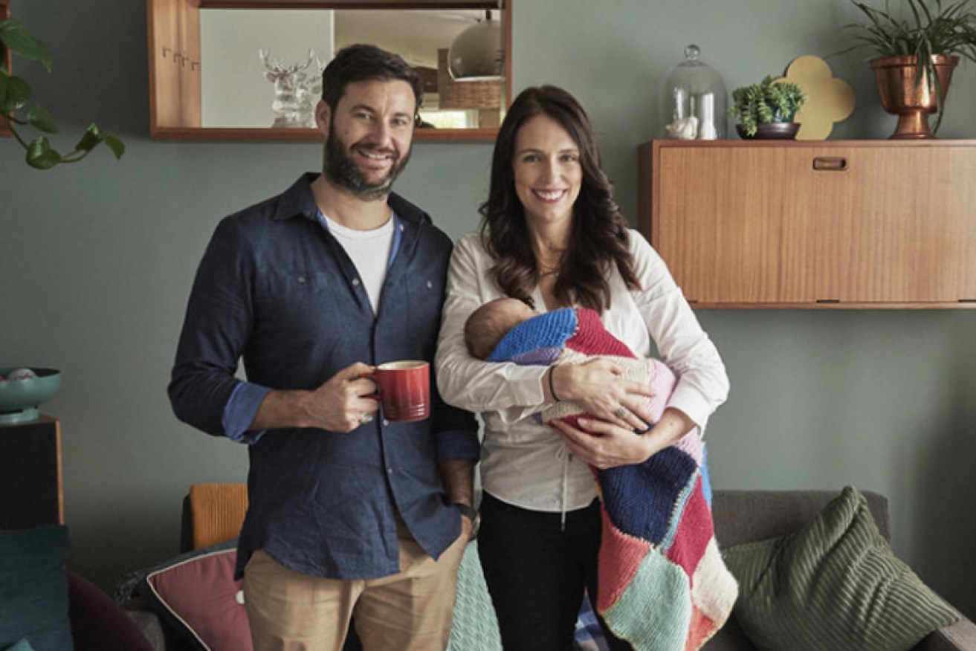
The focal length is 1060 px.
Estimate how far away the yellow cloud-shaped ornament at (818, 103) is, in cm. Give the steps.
Edges: (818, 56), (818, 140)
True size ~ 25.5 cm
Apparent size = 140 - 56 = 84 px
Distance from the camera = focal length * true size / apparent size = 1060 * 25.5 / 84 = 321.8 cm
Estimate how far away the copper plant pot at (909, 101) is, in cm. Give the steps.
Edges: (870, 62), (958, 62)
True size ~ 25.6 cm
Apparent size = 958 - 870 = 88 px
Distance from the camera = focal length * true size / apparent size = 1060 * 25.6 / 88 = 308.4 cm
